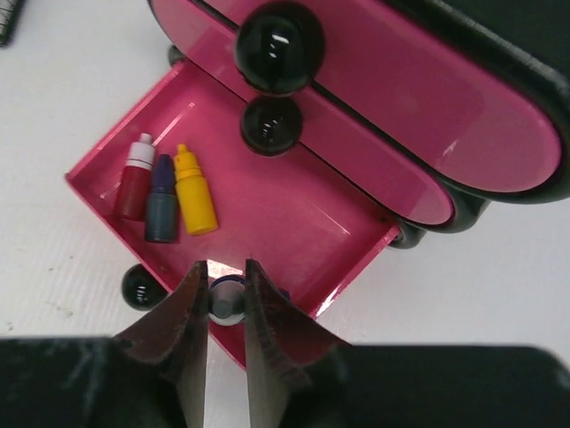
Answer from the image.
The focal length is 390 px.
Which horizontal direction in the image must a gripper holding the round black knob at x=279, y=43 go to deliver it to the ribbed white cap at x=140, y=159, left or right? left
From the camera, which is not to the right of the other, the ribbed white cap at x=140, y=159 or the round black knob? the ribbed white cap
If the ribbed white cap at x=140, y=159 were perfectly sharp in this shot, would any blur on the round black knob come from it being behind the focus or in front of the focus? in front of the focus
